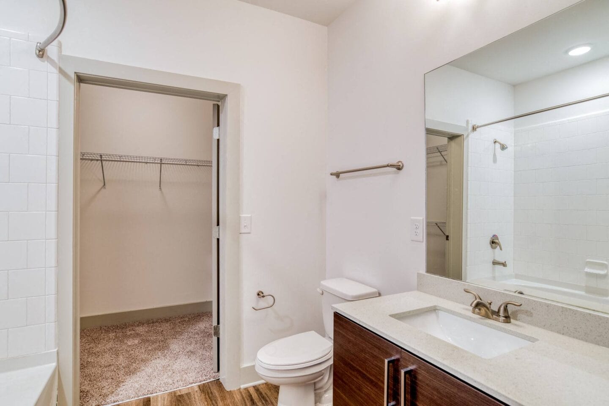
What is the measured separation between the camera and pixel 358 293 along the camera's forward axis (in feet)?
5.79

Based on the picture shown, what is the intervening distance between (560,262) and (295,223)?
5.01 feet

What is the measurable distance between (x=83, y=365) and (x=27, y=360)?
0.93 metres

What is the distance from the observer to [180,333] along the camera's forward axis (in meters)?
2.88

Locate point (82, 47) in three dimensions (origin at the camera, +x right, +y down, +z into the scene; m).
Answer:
(-1.20, -0.84, 1.68)

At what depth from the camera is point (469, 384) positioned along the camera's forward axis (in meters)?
0.78

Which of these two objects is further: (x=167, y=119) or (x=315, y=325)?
(x=167, y=119)

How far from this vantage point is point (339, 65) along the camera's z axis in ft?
7.41

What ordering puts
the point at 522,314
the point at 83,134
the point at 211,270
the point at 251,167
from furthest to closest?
1. the point at 211,270
2. the point at 83,134
3. the point at 251,167
4. the point at 522,314

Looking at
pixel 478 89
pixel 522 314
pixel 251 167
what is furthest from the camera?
pixel 251 167

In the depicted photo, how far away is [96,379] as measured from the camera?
213 cm

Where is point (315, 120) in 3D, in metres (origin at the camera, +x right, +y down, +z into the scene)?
(0.08, -0.63, 2.35)

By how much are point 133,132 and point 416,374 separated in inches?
126

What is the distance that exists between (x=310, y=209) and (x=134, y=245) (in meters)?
1.96

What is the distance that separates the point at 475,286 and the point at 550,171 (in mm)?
526

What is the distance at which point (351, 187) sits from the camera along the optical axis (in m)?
2.12

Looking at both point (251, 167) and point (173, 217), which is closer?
point (251, 167)

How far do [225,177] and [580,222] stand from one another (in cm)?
177

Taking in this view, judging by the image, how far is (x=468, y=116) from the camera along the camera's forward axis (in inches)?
54.8

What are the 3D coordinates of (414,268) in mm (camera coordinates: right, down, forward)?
(574, 340, 1615)

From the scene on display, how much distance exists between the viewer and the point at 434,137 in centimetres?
153

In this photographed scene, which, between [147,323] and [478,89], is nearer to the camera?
[478,89]

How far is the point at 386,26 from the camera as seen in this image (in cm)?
183
